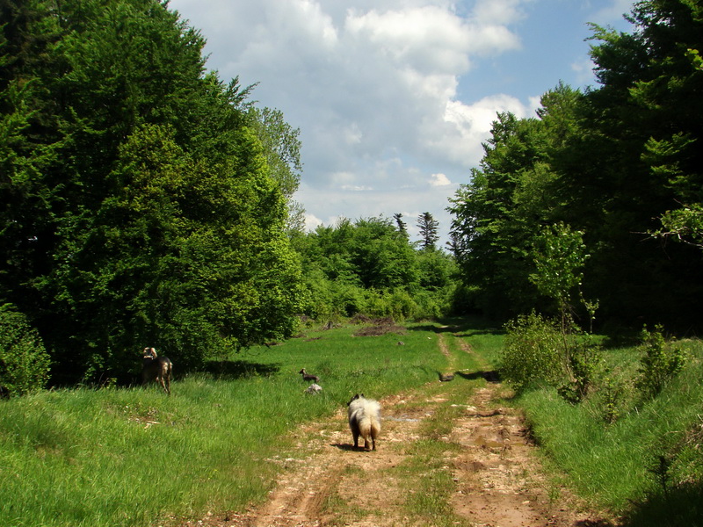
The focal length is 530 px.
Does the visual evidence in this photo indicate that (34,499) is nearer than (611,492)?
Yes

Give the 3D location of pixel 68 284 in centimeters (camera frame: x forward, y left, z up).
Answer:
(1684, 904, -66)

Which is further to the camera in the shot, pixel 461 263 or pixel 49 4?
pixel 461 263

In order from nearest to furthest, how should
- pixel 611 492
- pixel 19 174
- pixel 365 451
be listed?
pixel 611 492, pixel 365 451, pixel 19 174

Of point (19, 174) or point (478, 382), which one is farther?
point (478, 382)

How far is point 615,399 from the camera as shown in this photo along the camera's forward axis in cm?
1014

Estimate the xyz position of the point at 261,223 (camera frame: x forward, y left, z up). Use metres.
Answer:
(24.46, 4.18, 1.85)

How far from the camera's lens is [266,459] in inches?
374

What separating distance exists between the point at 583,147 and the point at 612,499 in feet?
72.6

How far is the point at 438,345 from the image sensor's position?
36.4 m

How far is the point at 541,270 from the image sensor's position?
1288 cm

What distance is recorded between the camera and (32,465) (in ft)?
22.5

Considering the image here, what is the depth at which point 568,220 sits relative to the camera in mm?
27889

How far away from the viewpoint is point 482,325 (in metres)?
50.4

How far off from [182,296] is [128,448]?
10.4 metres

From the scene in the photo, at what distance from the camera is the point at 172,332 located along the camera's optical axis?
58.3 ft

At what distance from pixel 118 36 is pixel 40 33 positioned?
9.19ft

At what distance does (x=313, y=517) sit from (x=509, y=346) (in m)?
13.3

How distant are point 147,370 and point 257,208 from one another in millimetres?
11685

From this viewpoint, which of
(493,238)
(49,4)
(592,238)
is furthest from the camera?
(493,238)

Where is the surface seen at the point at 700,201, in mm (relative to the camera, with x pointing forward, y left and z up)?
(16542, -10897, 1933)

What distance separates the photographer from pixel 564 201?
2925 centimetres

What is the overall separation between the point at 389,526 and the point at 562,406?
7.31 meters
